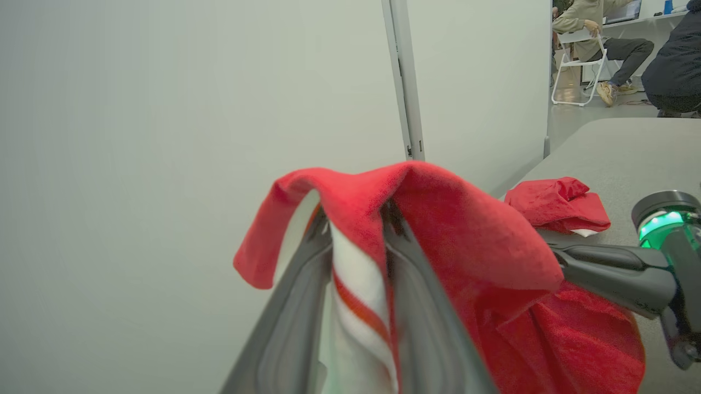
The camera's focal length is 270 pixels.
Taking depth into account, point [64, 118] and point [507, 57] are 48.8 in apart.
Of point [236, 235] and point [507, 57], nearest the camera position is point [236, 235].
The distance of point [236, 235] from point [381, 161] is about 15.6 in.
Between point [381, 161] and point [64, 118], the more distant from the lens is point [381, 161].
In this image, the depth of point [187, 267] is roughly 19.3 in.
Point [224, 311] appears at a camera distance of 21.5 in.
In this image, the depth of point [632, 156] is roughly 27.4 in.
